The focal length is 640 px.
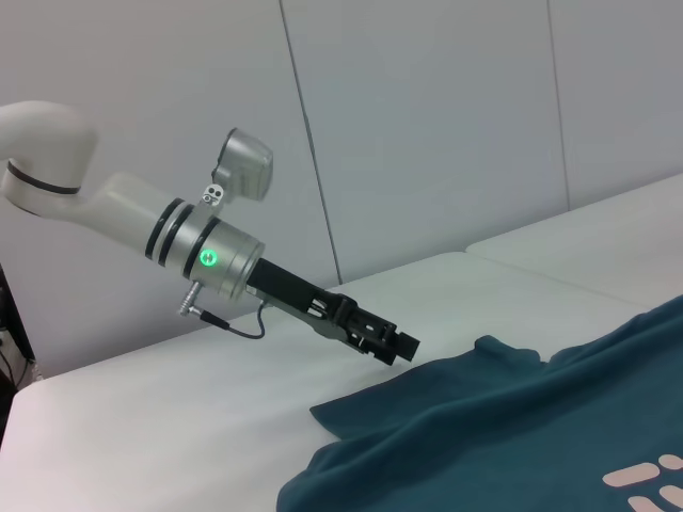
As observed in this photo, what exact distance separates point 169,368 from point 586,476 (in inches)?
19.65

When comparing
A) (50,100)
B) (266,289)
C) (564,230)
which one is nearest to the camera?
(266,289)

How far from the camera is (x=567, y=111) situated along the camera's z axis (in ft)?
3.330

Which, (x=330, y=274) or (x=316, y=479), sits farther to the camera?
(x=330, y=274)

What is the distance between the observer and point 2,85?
0.766m

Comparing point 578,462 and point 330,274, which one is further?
point 330,274

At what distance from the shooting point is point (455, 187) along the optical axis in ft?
3.229

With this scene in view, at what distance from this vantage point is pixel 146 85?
32.12 inches

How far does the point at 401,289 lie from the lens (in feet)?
2.779

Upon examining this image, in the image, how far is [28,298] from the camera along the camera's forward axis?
2.719 feet

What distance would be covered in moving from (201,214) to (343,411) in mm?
208

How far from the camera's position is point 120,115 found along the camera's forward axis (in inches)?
32.06

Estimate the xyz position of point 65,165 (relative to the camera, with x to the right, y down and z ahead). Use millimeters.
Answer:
(-221, -72, 511)

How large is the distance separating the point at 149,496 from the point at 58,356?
422mm

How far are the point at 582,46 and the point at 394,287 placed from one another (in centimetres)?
48.9

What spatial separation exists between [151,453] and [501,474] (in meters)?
0.307

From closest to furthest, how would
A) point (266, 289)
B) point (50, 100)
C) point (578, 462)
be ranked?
1. point (578, 462)
2. point (266, 289)
3. point (50, 100)

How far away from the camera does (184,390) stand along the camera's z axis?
68.3cm

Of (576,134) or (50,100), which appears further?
(576,134)

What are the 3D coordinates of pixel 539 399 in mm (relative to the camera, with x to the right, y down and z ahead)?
(146, 108, 496)

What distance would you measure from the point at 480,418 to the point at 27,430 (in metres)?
0.464

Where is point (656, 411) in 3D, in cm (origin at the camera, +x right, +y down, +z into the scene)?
(21.5, 10.7, 45.4)

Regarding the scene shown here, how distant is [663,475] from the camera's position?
0.392 metres
